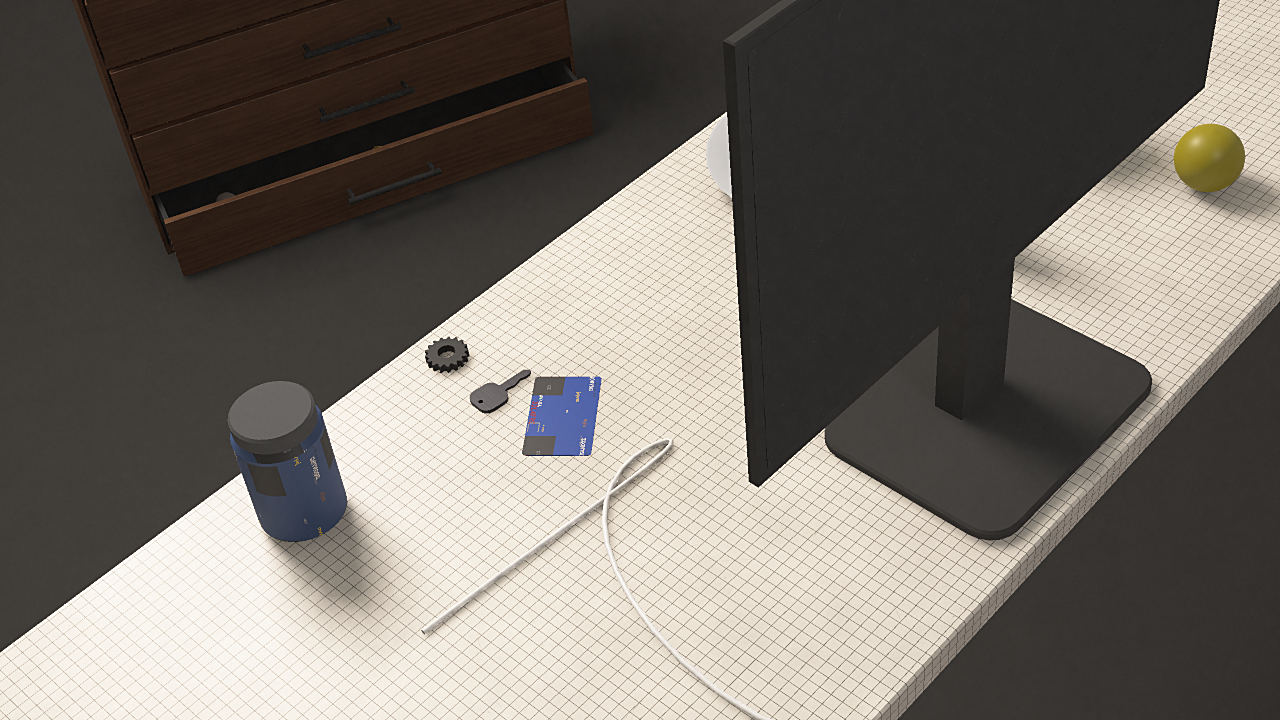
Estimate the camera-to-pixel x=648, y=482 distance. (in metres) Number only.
1.30
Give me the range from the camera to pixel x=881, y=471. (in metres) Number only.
1.28
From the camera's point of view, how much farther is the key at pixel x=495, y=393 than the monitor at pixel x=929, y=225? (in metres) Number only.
0.28
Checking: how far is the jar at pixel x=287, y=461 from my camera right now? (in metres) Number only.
1.22
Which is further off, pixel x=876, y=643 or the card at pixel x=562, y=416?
card at pixel x=562, y=416
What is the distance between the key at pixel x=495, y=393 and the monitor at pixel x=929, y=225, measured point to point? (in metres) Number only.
0.42
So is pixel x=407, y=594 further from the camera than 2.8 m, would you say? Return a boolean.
false
